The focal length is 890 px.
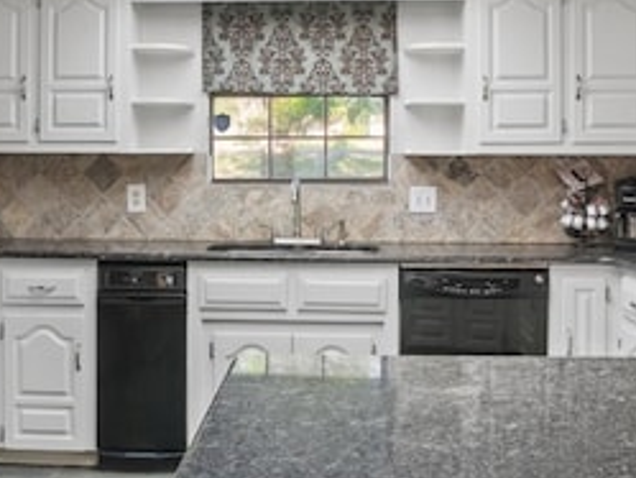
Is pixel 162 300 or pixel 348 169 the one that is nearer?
pixel 162 300

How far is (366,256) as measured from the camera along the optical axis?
3.83 meters

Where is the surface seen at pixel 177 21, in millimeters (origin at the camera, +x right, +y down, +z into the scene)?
(-690, -1067, 4257)

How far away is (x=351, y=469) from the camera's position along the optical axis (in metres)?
1.12

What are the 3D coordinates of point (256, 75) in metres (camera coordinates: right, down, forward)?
(-0.30, -0.80, 4.27)

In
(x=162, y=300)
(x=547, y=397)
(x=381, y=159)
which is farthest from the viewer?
(x=381, y=159)

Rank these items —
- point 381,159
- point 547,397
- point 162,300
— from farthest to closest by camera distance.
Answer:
point 381,159
point 162,300
point 547,397

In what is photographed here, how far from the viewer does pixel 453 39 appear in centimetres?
427

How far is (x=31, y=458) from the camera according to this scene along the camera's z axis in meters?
3.92

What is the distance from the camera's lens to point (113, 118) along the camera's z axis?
403 centimetres

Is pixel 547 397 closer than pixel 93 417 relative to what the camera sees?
Yes

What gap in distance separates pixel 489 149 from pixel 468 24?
59 cm

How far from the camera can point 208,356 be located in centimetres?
386

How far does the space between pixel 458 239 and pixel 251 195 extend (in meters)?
1.06

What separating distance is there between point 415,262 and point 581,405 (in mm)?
2394

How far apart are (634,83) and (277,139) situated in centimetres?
172

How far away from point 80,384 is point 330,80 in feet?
5.99

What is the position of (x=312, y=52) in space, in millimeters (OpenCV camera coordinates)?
(-26, -913, 4265)

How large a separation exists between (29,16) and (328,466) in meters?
3.43

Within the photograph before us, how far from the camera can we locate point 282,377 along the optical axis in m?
1.58

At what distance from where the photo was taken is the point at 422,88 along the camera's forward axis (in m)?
4.32

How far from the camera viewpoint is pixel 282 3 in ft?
13.9
